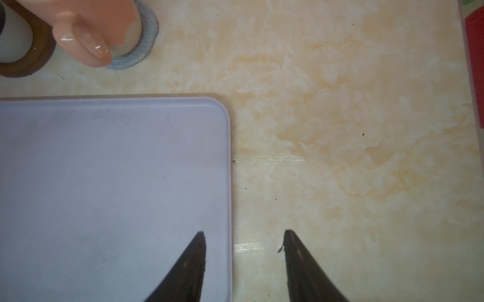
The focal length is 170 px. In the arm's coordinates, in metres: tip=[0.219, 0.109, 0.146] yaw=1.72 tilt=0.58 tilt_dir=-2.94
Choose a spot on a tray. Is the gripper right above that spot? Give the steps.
Tray: pixel (104, 170)
Going straight down, the gripper lands at: (245, 196)
Error right in the image ~ -0.192 m
Error up in the image ~ 0.034 m
Image right, in the arm's axes = (cos(yaw), sin(yaw)) = (cos(1.72), sin(1.72)) = (-0.149, 0.989)
Image up, in the arm's axes = (-sin(yaw), cos(yaw)) = (-0.989, -0.149)
Move = error right * image right + error up * image up = -0.192 * (-0.149, 0.989) + 0.034 * (-0.989, -0.149) = (-0.005, -0.195) m
Goal = tip + move = (0.219, 0.109) + (-0.005, -0.195) = (0.214, -0.086) m
Distance to move = sqrt((-0.005)**2 + (-0.195)**2) = 0.195 m
Lined up (within 0.02 m)? 0.195 >= 0.02, so no
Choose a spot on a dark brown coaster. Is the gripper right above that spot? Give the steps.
Dark brown coaster: pixel (44, 52)
Going straight down, the gripper lands at: (245, 196)
Error right in the image ~ -0.286 m
Error up in the image ~ 0.190 m
Image right, in the arm's axes = (cos(yaw), sin(yaw)) = (cos(1.72), sin(1.72)) = (-0.149, 0.989)
Image up, in the arm's axes = (-sin(yaw), cos(yaw)) = (-0.989, -0.149)
Move = error right * image right + error up * image up = -0.286 * (-0.149, 0.989) + 0.190 * (-0.989, -0.149) = (-0.145, -0.311) m
Goal = tip + move = (0.219, 0.109) + (-0.145, -0.311) = (0.074, -0.202) m
Distance to move = sqrt((-0.145)**2 + (-0.311)**2) = 0.343 m
Lined up (within 0.02 m)? 0.343 >= 0.02, so no
